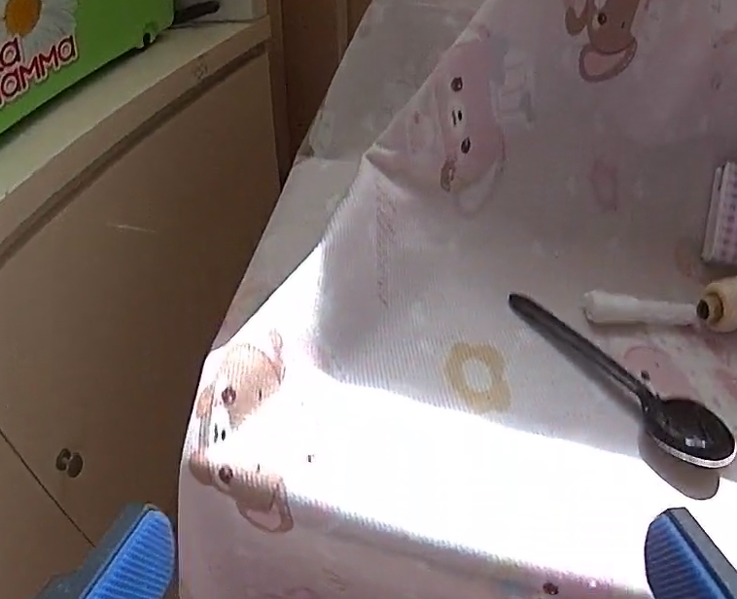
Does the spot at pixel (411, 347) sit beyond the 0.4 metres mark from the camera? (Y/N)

N

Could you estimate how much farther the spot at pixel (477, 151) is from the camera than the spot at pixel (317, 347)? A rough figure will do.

I'd say 0.05 metres.

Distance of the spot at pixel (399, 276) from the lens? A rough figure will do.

Estimated at 0.25 metres.

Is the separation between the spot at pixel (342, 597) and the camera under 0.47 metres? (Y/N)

Y

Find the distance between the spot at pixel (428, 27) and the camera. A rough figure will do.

Around 0.32 metres.

